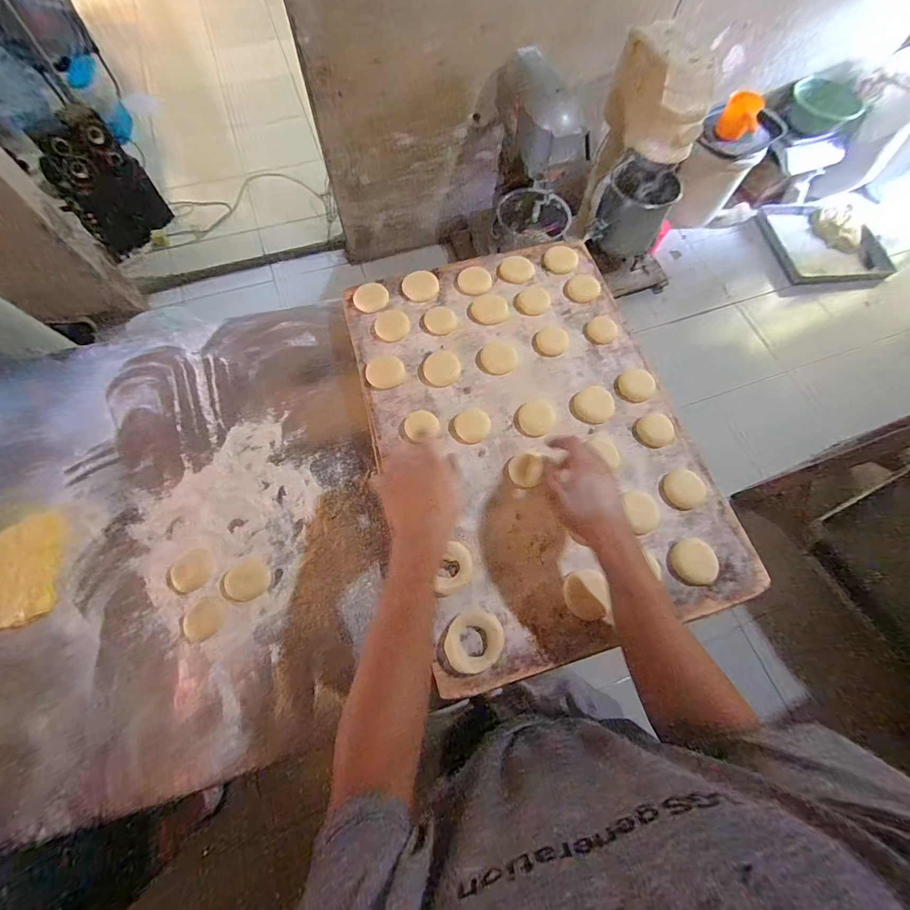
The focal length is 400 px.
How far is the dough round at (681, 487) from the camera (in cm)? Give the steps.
Endpoints: (660, 489), (708, 490)
Physical span ≈ 6.4 cm
Apparent span = √((708 − 660)² + (490 − 489)²) = 48 px
Distance = focal length × physical span ÷ apparent span = 400 × 6.4 ÷ 48 = 53.3 cm
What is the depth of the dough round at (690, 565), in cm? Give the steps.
Endpoints: (668, 562), (719, 562)
Physical span ≈ 6.3 cm
Apparent span = 719 − 668 = 51 px
Distance = focal length × physical span ÷ apparent span = 400 × 6.3 ÷ 51 = 49.4 cm
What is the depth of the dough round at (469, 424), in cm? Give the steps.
Endpoints: (451, 426), (491, 426)
Physical span ≈ 5.7 cm
Apparent span = 491 − 451 = 40 px
Distance = focal length × physical span ÷ apparent span = 400 × 5.7 ÷ 40 = 57.0 cm
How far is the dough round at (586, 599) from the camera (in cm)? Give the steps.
Endpoints: (587, 569), (587, 621)
Physical span ≈ 6.2 cm
Apparent span = 621 − 569 = 52 px
Distance = focal length × physical span ÷ apparent span = 400 × 6.2 ÷ 52 = 47.7 cm
